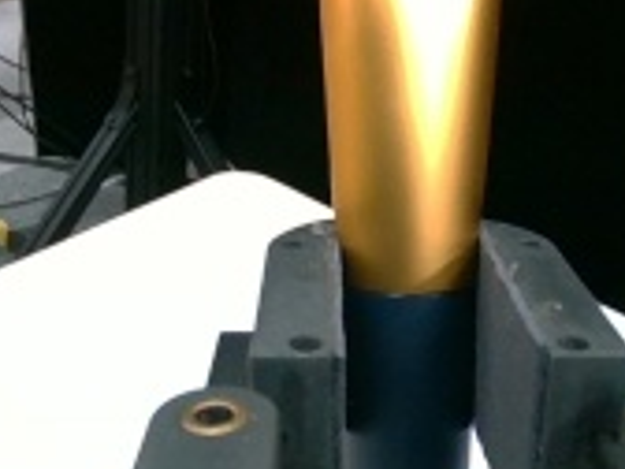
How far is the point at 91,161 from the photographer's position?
4.439ft

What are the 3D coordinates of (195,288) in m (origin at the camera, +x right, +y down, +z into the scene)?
(-0.056, 0.026, 0.393)

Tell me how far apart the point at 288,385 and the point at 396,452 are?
0.093 feet

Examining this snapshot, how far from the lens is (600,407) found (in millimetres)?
72

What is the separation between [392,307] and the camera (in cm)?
9.0

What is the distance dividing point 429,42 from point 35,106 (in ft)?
4.953

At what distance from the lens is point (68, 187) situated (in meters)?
1.354

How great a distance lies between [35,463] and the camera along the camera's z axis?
0.270m

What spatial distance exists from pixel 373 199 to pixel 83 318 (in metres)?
0.300

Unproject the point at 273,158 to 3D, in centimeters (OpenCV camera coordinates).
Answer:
(-6.0, -12.0, 127.5)

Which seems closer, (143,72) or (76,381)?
(76,381)

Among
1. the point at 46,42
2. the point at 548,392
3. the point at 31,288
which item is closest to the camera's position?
the point at 548,392

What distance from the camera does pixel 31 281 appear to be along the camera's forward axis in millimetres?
381

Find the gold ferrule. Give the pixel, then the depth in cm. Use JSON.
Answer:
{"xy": [407, 91], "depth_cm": 8.3}

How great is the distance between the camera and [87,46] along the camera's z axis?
1392mm

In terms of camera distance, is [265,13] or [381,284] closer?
[381,284]

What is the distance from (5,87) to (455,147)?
195.0 cm

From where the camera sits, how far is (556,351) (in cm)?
7.1
